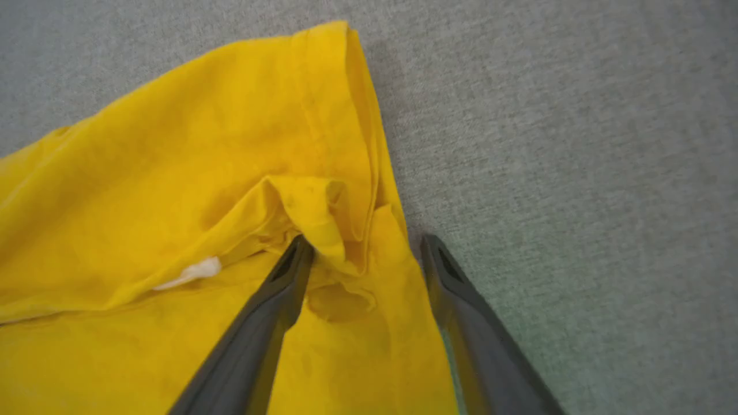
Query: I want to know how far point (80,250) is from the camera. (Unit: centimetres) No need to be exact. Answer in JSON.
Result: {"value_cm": 11}
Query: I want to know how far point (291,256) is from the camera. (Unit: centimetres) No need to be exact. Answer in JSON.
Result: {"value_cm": 9}
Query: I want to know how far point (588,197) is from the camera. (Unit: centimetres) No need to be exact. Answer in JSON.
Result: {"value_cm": 9}
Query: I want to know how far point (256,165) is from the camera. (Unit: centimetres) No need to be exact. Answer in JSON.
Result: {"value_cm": 10}
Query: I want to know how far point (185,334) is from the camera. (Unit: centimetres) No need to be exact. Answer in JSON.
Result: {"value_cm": 10}
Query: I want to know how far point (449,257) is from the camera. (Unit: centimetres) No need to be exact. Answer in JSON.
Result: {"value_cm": 9}
